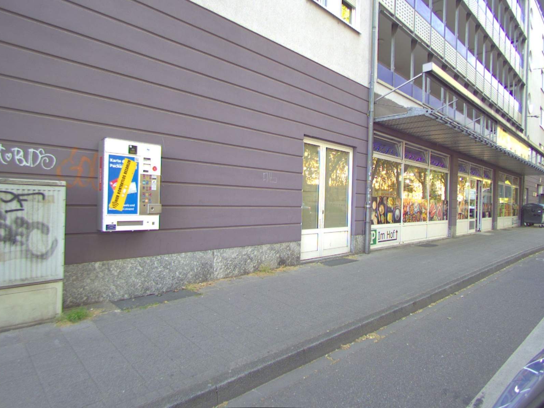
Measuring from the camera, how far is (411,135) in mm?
9918

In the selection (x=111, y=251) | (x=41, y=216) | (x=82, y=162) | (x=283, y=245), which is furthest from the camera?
(x=283, y=245)

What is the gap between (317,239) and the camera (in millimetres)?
7127

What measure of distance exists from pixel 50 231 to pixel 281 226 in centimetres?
373

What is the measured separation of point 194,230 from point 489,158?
15255 millimetres

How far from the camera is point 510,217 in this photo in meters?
19.5

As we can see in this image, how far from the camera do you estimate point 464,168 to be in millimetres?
15967

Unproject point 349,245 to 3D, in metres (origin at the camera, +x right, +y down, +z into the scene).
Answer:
(1.81, 0.94, 7.95)

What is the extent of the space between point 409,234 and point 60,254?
924cm

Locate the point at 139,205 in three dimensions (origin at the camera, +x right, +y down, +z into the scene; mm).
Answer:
(-1597, 14, 4025)

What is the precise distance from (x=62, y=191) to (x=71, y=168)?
45cm

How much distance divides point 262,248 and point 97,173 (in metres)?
2.92

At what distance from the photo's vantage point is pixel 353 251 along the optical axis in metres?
7.93

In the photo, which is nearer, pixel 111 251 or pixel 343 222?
pixel 111 251

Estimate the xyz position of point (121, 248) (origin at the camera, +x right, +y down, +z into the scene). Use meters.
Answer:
(-1.86, 0.52, 4.12)

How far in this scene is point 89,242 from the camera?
387cm

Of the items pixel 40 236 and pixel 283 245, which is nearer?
pixel 40 236

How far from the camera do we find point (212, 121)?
5.04 m

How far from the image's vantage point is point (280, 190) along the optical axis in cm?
614

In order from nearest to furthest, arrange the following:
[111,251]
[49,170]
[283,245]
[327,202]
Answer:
[49,170]
[111,251]
[283,245]
[327,202]

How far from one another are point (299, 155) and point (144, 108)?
121 inches

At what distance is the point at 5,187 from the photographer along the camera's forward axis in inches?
120
